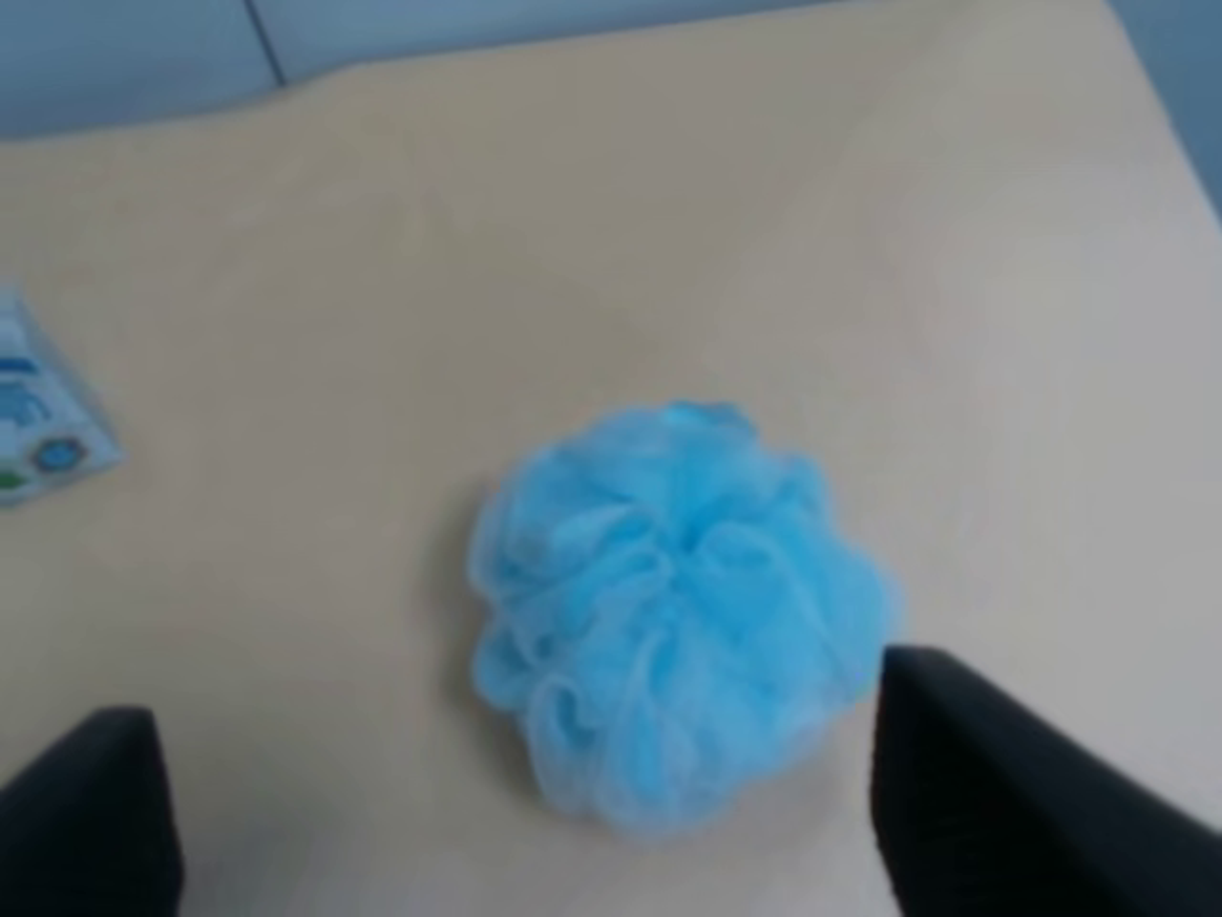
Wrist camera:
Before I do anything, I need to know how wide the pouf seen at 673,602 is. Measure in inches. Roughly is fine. About 5 inches across.
